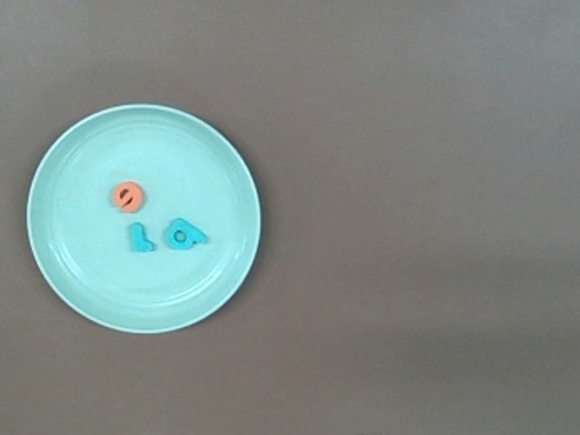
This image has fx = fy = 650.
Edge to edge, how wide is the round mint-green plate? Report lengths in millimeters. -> Approximately 197 mm.
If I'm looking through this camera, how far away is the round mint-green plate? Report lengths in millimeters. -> Approximately 555 mm.
